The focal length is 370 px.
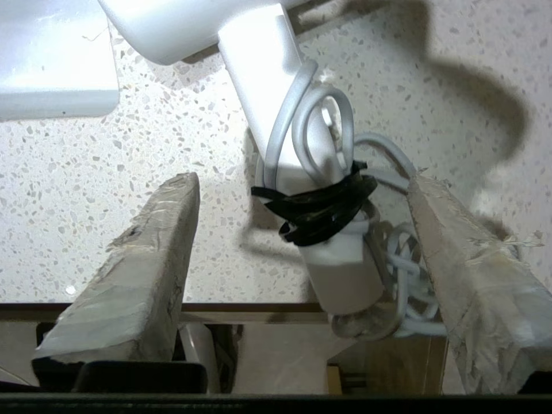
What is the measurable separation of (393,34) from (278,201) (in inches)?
4.24

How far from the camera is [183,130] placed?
0.21 metres

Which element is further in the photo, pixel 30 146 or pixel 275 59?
pixel 30 146

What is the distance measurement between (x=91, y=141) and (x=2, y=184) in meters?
0.07

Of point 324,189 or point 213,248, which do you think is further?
point 213,248

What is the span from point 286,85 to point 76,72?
126 mm

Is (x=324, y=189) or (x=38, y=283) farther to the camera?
(x=38, y=283)

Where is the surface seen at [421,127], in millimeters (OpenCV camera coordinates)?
(81, -44, 206)

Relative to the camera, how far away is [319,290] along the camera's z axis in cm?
18.3

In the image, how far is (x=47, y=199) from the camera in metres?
0.23

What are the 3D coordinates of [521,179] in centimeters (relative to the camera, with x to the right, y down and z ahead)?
(14.2, -1.6, 21.3)

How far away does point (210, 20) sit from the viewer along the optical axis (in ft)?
0.48

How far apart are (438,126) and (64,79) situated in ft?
0.69

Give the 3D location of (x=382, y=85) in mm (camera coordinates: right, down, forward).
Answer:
(57, -65, 200)

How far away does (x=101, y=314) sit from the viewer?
0.238 ft

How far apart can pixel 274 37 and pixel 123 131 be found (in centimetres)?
10.8

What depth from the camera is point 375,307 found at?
19.0 cm

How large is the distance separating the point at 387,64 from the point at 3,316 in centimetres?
29.6

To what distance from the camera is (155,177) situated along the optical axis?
22.0 cm

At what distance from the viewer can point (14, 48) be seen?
0.666ft

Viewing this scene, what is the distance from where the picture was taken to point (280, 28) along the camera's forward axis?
155 millimetres
